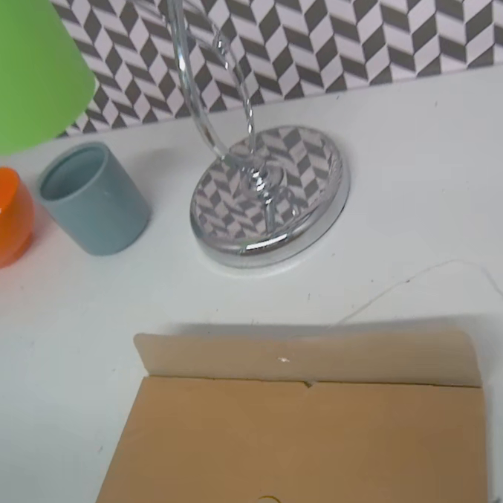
the grey-blue cup grip opening ... 10.0 cm
the grey-blue cup depth value ... 42.5 cm
